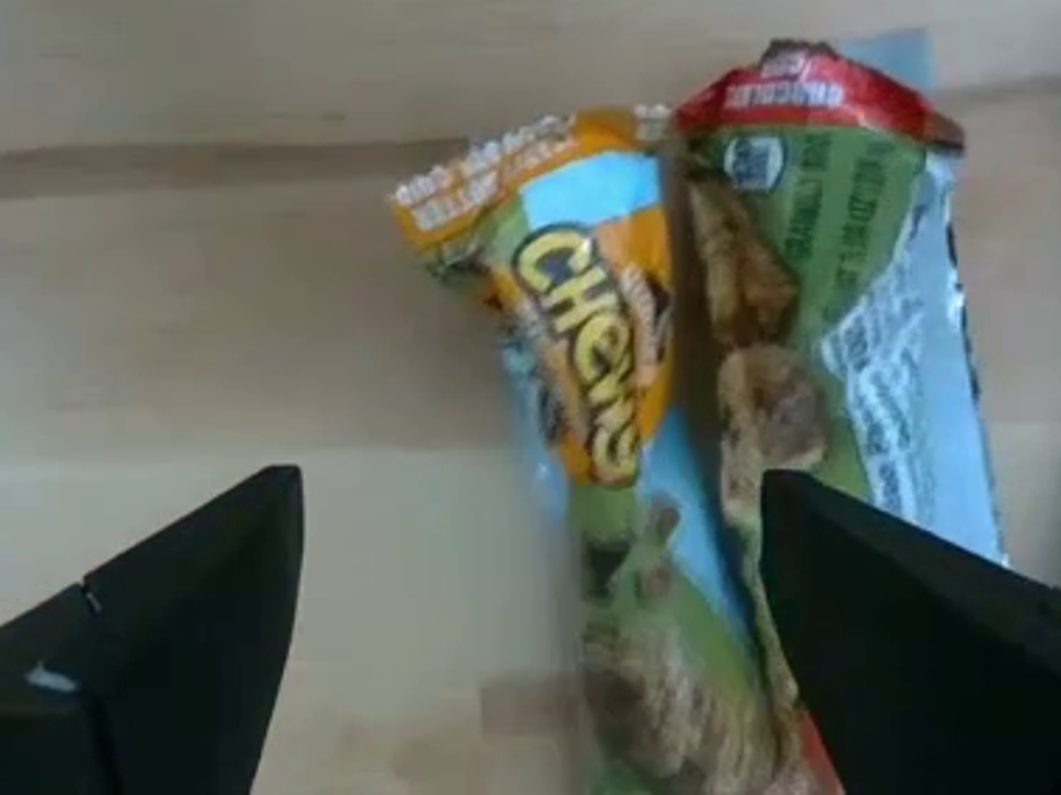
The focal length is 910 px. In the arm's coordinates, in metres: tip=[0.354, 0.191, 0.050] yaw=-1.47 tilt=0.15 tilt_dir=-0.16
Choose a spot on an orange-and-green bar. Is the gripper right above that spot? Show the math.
Orange-and-green bar: at (596, 397)
Spot straight below the gripper: (500, 414)
Gap right in the picture: about 0.010 m
Gap up in the picture: about 0.011 m
Picture right, in the arm's axes = (cos(yaw), sin(yaw)) = (cos(-1.47), sin(-1.47)) = (0.101, -0.995)
Picture up, in the arm's axes = (-sin(yaw), cos(yaw)) = (0.995, 0.101)
Move = gap right * picture right + gap up * picture up = 0.010 * (0.101, -0.995) + 0.011 * (0.995, 0.101) = (0.012, -0.009) m
Target = tip + move = (0.354, 0.191) + (0.012, -0.009) = (0.366, 0.182) m
Distance to move = sqrt(0.012^2 + (-0.009)^2) = 0.015 m
Lined up (within 0.02 m)? 0.015 < 0.02, so yes
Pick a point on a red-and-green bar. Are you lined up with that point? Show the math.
Red-and-green bar: at (840, 299)
Spot straight below the gripper: (500, 414)
Gap right in the picture: about 0.044 m
Gap up in the picture: about 0.023 m
Picture right, in the arm's axes = (cos(yaw), sin(yaw)) = (cos(-1.47), sin(-1.47)) = (0.101, -0.995)
Picture up, in the arm's axes = (-sin(yaw), cos(yaw)) = (0.995, 0.101)
Move = gap right * picture right + gap up * picture up = 0.044 * (0.101, -0.995) + 0.023 * (0.995, 0.101) = (0.027, -0.041) m
Target = tip + move = (0.354, 0.191) + (0.027, -0.041) = (0.381, 0.150) m
Distance to move = sqrt(0.027^2 + (-0.041)^2) = 0.049 m
Lined up (within 0.02 m)? 0.049 >= 0.02, so no
